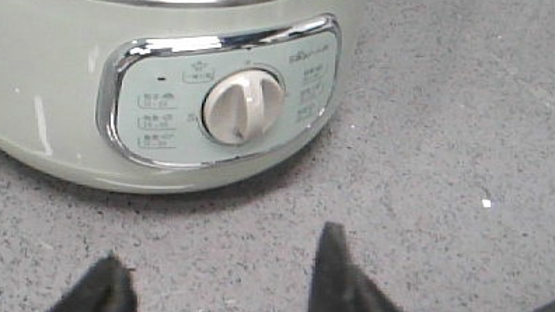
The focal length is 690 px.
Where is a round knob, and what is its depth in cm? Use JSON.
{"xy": [243, 105], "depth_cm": 30.8}
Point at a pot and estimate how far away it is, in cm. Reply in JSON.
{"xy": [131, 81], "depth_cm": 29.4}
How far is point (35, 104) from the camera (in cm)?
31.9
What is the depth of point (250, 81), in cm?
30.5
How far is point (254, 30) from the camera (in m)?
0.296
